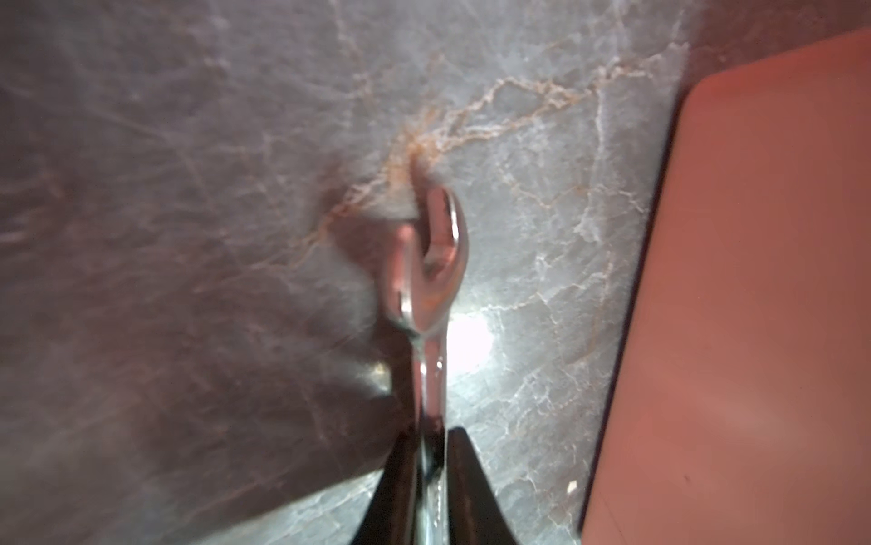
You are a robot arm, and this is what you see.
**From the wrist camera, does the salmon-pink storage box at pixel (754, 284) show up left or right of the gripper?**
Hmm, right.

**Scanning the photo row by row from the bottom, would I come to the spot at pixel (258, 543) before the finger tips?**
Yes.

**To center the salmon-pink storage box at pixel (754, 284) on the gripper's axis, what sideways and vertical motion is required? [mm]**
Shift 84 millimetres to the right and 49 millimetres up.

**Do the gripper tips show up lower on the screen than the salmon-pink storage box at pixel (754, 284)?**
Yes.

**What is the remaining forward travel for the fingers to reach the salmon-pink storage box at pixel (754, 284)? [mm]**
That'd be 7 millimetres.

